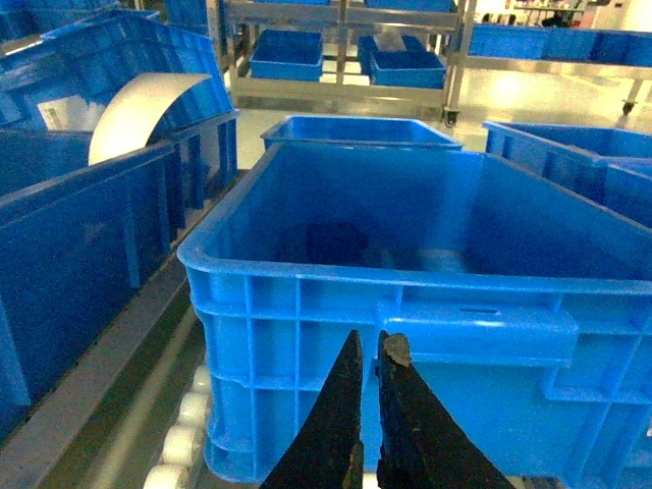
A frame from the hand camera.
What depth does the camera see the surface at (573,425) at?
about 262 millimeters

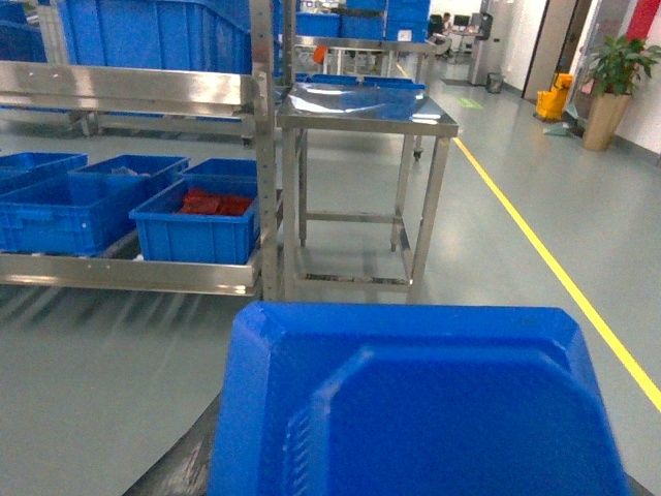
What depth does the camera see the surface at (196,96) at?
about 1014 millimeters

